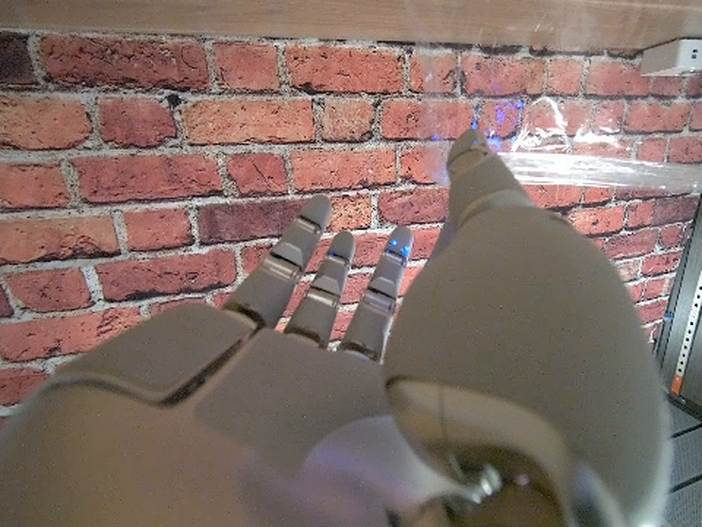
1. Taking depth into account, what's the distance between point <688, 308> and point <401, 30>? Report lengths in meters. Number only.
2.173
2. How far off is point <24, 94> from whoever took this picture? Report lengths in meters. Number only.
0.463
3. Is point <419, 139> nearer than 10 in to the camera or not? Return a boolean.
false
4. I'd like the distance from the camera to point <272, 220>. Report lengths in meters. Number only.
0.562
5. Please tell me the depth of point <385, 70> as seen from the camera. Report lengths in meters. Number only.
0.540
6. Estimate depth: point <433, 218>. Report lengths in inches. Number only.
24.5
